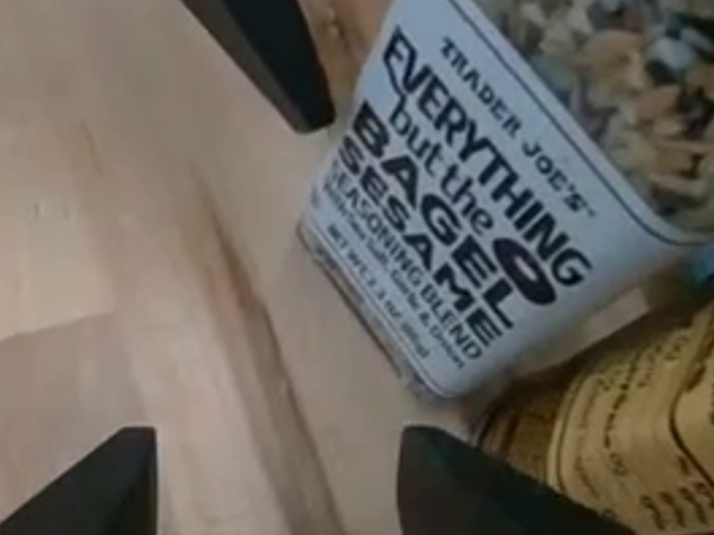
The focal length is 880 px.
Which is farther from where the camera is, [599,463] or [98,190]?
[98,190]

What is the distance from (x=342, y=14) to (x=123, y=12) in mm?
43

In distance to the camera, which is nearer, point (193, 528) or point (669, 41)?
point (669, 41)

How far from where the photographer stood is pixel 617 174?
0.09 meters

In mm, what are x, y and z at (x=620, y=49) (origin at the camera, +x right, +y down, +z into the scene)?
(23, -20, 86)

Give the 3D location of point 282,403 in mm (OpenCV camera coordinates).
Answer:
(-13, 23, 145)

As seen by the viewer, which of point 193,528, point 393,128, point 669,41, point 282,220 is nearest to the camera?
point 669,41

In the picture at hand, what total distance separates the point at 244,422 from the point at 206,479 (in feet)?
0.04

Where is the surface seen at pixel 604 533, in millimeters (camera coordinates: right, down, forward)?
(21, 23, 78)

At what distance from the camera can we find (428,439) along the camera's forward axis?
0.332ft

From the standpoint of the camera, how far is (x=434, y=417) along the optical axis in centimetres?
15.1

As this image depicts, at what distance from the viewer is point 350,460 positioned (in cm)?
14.5

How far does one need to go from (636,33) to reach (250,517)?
0.297 ft

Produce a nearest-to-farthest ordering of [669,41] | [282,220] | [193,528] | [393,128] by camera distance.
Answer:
[669,41], [393,128], [193,528], [282,220]

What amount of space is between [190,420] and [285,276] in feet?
0.10

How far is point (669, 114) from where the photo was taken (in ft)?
0.28

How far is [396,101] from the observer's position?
0.360ft

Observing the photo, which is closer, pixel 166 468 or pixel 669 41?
pixel 669 41

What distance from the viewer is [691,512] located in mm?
100

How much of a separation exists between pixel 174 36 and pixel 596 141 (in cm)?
10.0

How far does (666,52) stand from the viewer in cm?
8.4

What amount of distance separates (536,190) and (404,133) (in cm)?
1.9

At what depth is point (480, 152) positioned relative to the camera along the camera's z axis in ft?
0.34
